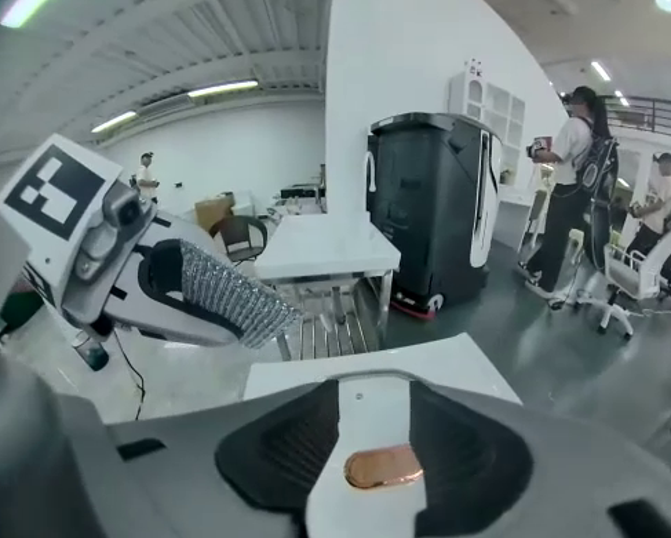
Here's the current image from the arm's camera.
> How far off is the point at (x=412, y=340) from whoever took this picture? Write numbers in words.
Forty inches
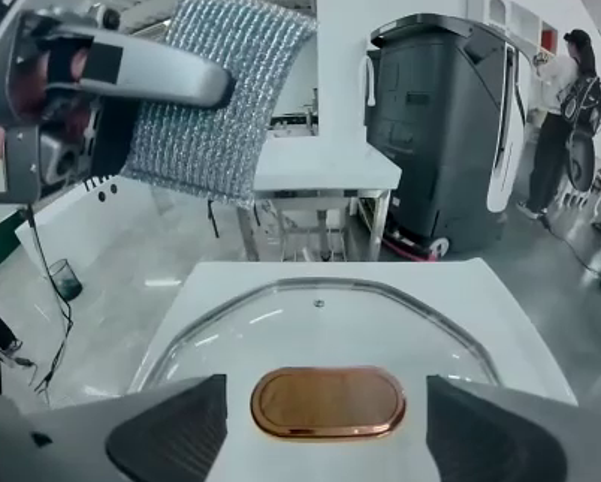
> How far off is the point at (x=260, y=312) from whoever took this picture? Write numbers in words.
Nine inches
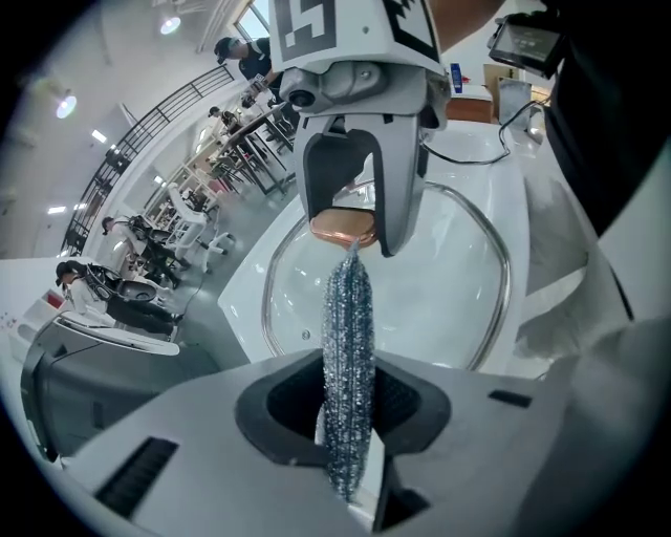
> How far off is the point at (x=261, y=325) from whoever took this picture? Write numbers in words.
Eight inches
